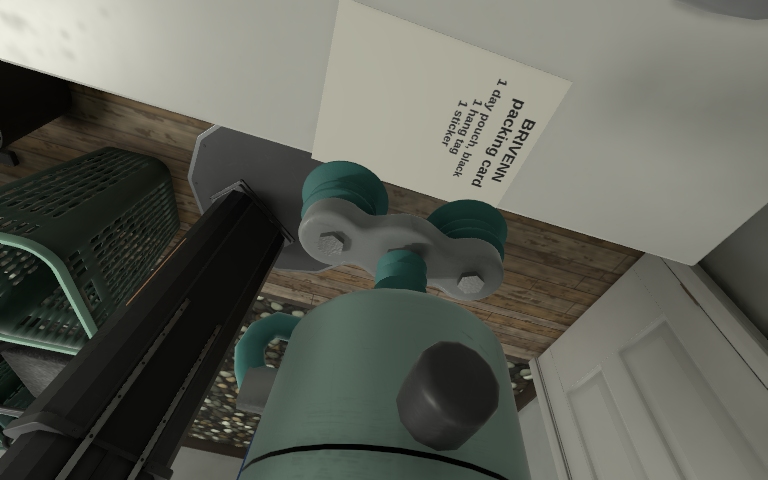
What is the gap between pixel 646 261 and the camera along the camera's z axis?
1283mm

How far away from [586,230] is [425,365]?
0.282 meters

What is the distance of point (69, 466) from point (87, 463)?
0.088 feet

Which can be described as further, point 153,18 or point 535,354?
point 535,354

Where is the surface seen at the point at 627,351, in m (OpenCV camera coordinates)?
(0.897, 0.411, 1.272)

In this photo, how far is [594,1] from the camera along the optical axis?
187 millimetres

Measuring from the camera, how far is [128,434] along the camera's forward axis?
551 millimetres

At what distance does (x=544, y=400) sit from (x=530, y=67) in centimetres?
175.9

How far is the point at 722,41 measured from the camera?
19.3cm

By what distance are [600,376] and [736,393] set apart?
0.479 m

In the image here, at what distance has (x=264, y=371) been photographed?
0.071 meters

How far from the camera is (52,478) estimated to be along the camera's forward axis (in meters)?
0.465

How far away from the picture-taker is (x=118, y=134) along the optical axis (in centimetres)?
121.2

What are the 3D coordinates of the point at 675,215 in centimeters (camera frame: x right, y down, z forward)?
(22.1, -1.9, 26.2)

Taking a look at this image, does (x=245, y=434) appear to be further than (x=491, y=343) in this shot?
Yes

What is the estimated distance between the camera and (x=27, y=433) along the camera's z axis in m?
0.493

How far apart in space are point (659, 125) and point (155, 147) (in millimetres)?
1437

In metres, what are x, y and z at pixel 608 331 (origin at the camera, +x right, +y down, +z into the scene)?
(0.889, 0.362, 1.367)

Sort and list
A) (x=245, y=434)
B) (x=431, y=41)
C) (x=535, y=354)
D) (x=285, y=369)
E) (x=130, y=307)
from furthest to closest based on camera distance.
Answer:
(x=245, y=434) > (x=535, y=354) > (x=130, y=307) > (x=431, y=41) > (x=285, y=369)

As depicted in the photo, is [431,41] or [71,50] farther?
[71,50]

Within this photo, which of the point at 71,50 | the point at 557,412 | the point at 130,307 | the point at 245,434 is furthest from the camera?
the point at 245,434

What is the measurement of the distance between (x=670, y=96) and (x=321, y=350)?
10.38 inches

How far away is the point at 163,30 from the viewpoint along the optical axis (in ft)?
0.711
